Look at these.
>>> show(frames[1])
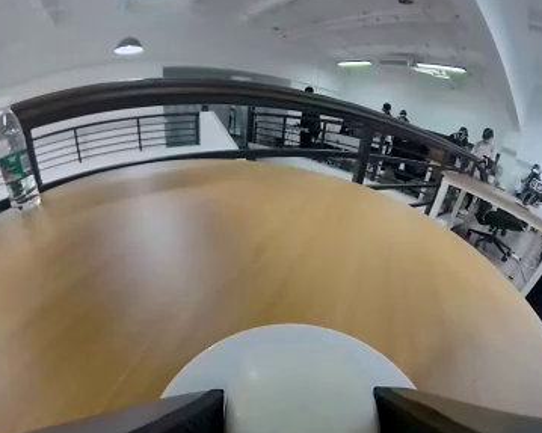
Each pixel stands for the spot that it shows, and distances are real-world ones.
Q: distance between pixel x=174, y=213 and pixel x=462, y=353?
0.373 m
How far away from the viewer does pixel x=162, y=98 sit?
0.619 m
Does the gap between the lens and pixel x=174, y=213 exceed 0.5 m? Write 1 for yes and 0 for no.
0
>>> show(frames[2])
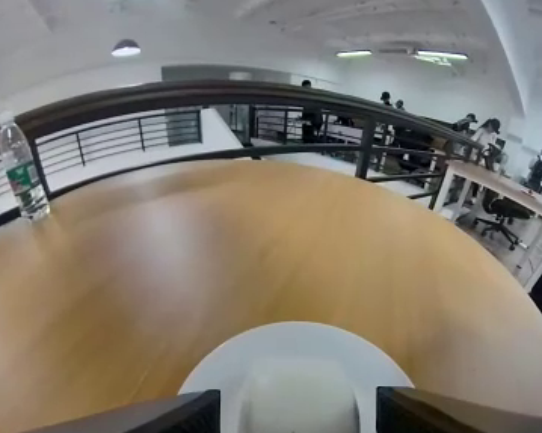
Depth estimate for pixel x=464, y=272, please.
0.227 m
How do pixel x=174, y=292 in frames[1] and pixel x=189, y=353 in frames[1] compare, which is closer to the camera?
Pixel x=189, y=353 in frames[1]
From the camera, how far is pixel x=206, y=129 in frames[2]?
6.331 m
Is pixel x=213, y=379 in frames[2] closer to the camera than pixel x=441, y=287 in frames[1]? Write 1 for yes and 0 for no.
1
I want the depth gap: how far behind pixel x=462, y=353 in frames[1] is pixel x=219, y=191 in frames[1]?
0.300 m
